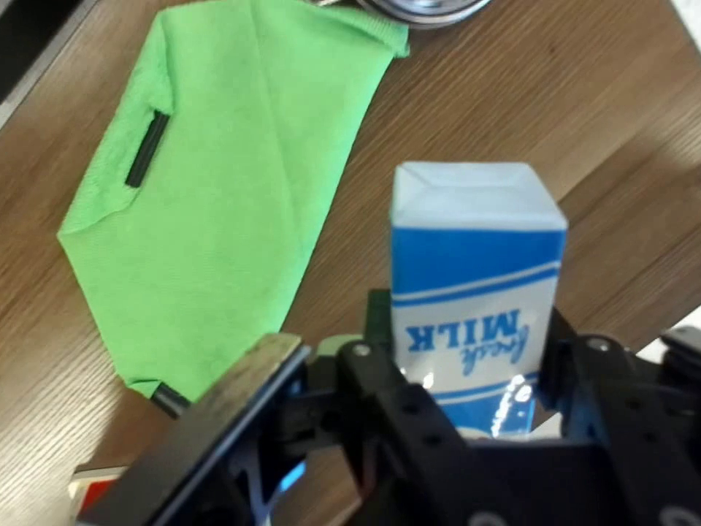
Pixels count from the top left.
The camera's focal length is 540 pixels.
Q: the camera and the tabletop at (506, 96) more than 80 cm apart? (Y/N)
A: N
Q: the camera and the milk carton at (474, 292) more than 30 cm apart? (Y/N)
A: N
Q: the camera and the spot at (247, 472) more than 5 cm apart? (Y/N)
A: Y
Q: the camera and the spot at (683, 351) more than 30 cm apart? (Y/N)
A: N
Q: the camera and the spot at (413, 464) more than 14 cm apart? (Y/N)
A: N
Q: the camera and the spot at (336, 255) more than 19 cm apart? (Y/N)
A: Y
